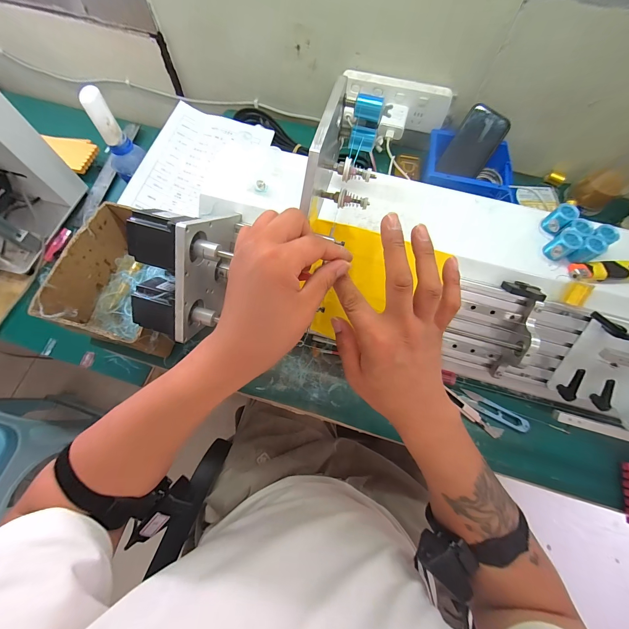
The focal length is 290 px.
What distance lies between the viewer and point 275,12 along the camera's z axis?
19.37 inches

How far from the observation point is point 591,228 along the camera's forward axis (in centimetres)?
35.6

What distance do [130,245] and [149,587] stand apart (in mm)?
307

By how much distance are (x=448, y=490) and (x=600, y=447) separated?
0.283 meters

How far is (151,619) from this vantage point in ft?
0.662

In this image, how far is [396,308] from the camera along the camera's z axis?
26.2 cm

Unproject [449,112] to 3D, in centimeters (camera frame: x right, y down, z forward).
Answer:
(24.8, -37.0, 52.8)

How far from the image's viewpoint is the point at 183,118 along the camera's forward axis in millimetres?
568

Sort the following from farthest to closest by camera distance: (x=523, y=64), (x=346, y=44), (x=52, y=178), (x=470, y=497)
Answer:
(x=52, y=178)
(x=346, y=44)
(x=523, y=64)
(x=470, y=497)

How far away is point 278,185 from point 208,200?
99 mm

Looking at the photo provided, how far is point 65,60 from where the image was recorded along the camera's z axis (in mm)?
741

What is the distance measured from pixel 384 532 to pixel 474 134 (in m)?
0.634

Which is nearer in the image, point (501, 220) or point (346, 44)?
point (501, 220)

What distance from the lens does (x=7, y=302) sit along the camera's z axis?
1.840 ft

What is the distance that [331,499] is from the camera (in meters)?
0.418

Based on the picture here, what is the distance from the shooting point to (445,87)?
19.71 inches

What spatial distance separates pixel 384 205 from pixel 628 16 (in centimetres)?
39.8

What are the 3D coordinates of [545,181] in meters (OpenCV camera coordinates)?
(0.456, -0.263, 0.570)

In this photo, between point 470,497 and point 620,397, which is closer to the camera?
point 470,497

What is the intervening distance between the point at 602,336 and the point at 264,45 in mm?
715

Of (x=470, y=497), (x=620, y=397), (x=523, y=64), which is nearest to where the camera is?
(x=470, y=497)

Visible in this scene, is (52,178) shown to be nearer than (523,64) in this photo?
No

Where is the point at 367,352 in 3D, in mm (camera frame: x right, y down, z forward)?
(51, 37, 277)
